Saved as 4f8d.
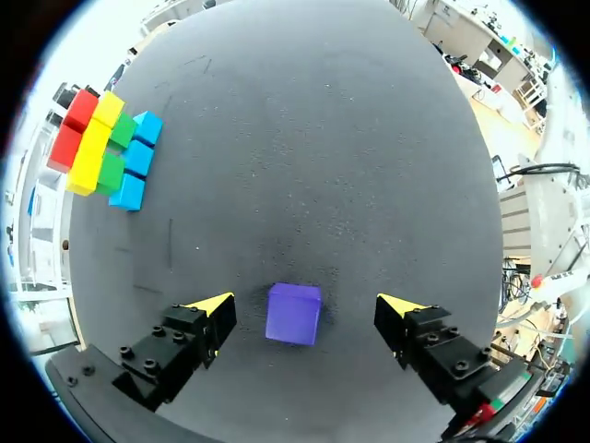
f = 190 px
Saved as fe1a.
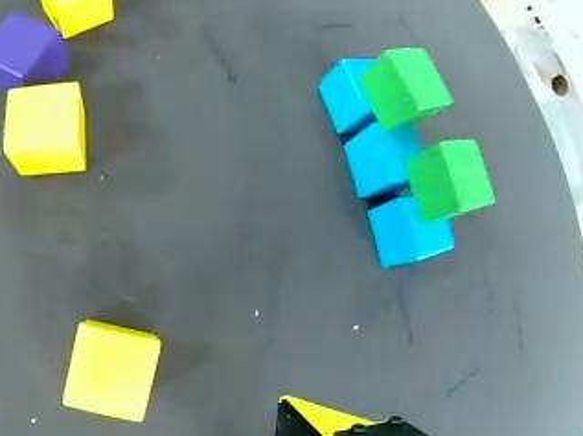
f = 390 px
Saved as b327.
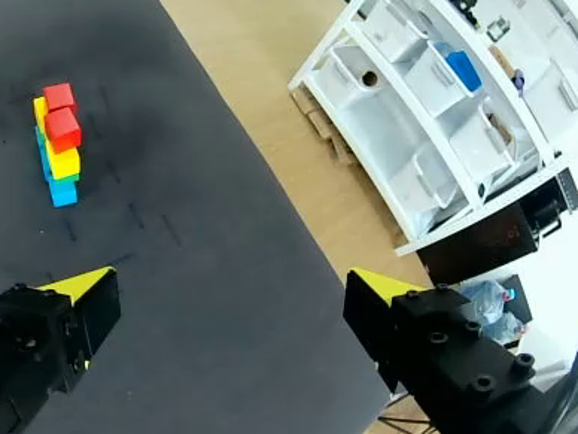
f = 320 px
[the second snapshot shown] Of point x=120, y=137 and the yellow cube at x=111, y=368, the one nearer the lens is the yellow cube at x=111, y=368.
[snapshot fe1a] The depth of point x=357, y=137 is 198 mm.
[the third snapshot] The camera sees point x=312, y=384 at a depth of 392 mm.
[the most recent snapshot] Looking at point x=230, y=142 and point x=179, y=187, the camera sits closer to point x=179, y=187.
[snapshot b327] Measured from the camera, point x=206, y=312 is 358 mm away.
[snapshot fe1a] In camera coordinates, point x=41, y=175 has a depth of 143 mm.
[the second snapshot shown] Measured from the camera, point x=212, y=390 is 153 mm away.
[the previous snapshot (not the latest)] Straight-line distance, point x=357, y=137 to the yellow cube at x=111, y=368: 157 mm.
